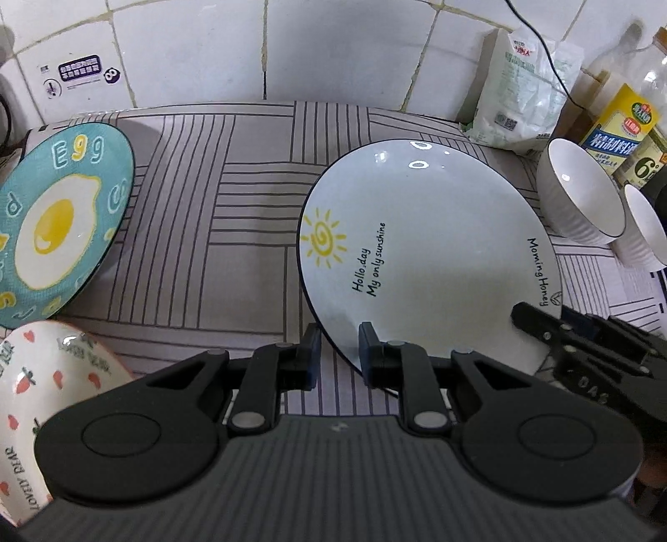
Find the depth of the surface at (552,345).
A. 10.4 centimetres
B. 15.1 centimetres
B. 15.1 centimetres
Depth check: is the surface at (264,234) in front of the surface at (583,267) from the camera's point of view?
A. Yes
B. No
A. Yes
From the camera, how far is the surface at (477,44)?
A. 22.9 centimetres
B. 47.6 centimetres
A. 22.9 centimetres
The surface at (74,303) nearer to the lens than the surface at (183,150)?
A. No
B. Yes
B. Yes
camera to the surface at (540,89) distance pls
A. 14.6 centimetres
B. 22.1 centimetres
B. 22.1 centimetres
